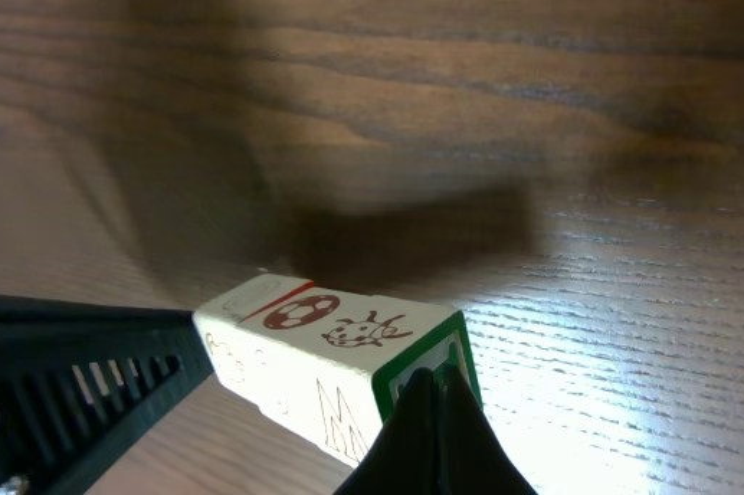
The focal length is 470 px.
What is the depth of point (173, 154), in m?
0.205
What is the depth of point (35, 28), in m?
0.230
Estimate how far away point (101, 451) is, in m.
0.139
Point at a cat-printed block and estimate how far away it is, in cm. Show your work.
Pixel: (318, 350)
Edge pixels: (320, 446), (349, 293)
Size in the image = sqrt((349 - 320)^2 + (446 - 293)^2) = 156 px
Real size: about 3.9 cm
Distance from the camera = focal length * real size / size in the image = 470 * 3.9 / 156 = 11.8 cm
